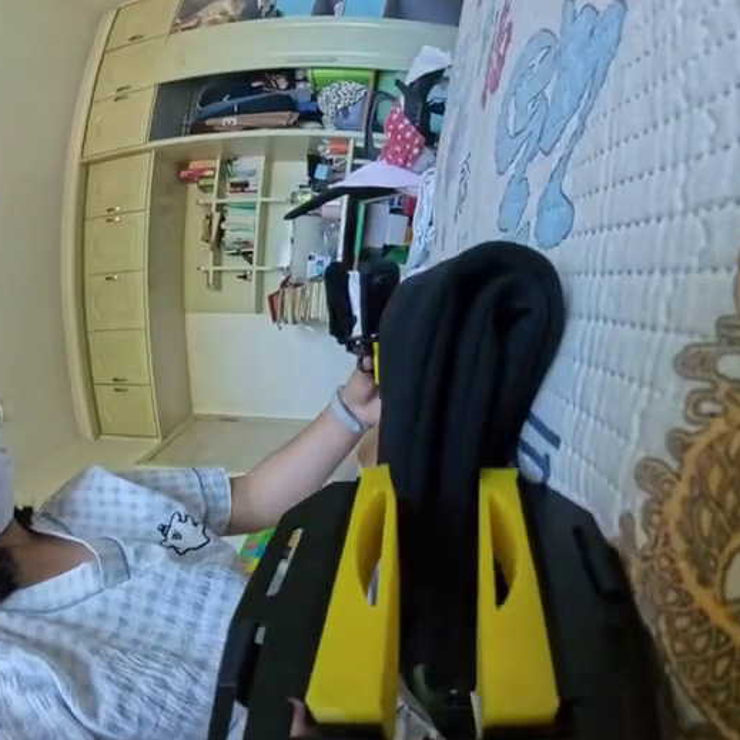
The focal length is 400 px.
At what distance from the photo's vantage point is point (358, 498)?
0.10 metres

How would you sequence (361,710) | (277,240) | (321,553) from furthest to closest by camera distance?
(277,240), (321,553), (361,710)

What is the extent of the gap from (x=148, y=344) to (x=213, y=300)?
0.57 metres

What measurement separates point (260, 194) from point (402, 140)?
5.526 feet

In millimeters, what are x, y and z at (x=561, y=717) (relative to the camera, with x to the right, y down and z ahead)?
(30, 55, 43)

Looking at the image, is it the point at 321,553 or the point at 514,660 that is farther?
the point at 321,553

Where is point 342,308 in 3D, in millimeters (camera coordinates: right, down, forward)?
(-52, -116, 772)

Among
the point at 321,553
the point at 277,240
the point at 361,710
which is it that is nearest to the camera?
the point at 361,710

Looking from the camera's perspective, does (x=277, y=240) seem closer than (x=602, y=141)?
No

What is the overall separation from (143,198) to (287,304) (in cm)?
114.2

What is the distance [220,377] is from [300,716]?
312.6cm

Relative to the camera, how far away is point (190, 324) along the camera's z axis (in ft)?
9.43

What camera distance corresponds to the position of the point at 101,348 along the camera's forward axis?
2441 millimetres

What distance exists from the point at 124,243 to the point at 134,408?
1.06 m

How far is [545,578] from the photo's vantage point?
69 mm

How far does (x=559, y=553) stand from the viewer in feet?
0.24

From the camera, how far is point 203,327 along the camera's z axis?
2.88 metres

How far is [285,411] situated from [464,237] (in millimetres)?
2807

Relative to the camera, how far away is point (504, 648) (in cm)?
5.5

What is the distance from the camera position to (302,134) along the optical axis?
2121mm

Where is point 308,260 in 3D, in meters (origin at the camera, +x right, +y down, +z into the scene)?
(-0.402, -0.715, 2.628)

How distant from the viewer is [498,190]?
21.6 centimetres
